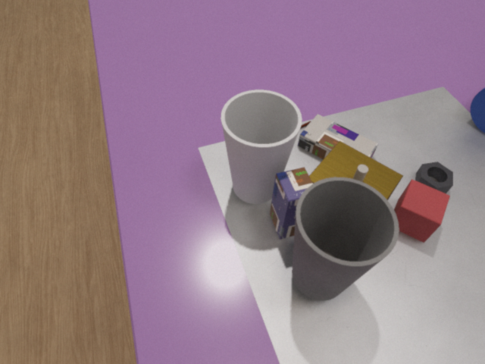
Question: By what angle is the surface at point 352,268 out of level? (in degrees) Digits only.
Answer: 86

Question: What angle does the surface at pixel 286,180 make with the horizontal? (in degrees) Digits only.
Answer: 0

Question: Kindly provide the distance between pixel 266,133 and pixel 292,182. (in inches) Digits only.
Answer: 2.9

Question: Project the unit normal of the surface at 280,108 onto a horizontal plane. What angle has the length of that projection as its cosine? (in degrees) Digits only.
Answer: 6

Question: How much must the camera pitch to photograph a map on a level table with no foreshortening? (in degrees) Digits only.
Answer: 36

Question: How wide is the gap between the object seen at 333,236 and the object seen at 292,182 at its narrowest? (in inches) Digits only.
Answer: 0.4

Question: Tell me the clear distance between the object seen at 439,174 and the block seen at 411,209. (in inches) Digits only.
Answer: 0.8

